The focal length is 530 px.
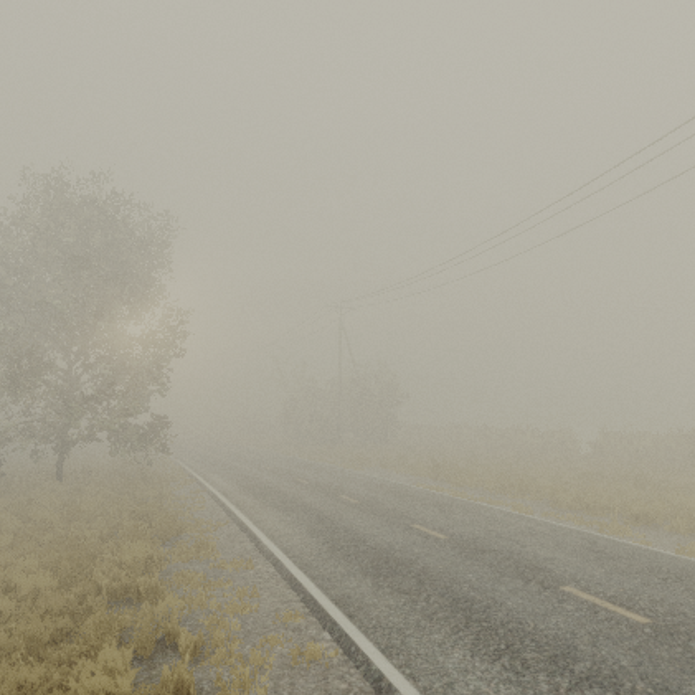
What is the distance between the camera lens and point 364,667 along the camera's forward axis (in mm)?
6912

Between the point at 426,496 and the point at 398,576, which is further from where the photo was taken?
the point at 426,496

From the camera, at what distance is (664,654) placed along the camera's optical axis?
697 centimetres

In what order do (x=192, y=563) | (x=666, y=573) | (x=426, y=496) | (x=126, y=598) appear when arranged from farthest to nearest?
(x=426, y=496), (x=192, y=563), (x=666, y=573), (x=126, y=598)

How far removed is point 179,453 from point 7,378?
2092cm

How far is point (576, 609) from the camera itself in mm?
8320

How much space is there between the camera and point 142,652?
7184 mm

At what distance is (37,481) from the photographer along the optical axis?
22581mm

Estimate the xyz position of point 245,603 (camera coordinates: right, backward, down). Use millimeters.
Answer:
(-1757, -8977, 4176)

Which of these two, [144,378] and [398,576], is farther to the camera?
[144,378]

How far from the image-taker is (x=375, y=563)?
1071 centimetres

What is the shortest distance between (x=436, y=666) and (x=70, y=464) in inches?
1202

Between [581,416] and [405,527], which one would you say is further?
[581,416]

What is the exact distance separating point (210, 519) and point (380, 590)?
7977mm

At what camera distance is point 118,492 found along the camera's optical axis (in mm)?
20284

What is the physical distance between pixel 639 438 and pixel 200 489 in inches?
853

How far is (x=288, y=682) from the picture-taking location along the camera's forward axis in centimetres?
668

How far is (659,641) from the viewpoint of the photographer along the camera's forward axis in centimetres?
732

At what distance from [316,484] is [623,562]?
12165 mm

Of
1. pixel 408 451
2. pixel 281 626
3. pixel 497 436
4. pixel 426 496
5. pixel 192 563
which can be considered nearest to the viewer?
pixel 281 626

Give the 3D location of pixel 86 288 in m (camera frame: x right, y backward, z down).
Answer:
(-10.47, -19.79, -2.33)

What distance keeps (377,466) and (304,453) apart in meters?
9.44

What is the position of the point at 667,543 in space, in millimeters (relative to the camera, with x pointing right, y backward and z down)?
(6922, -13194, 4266)
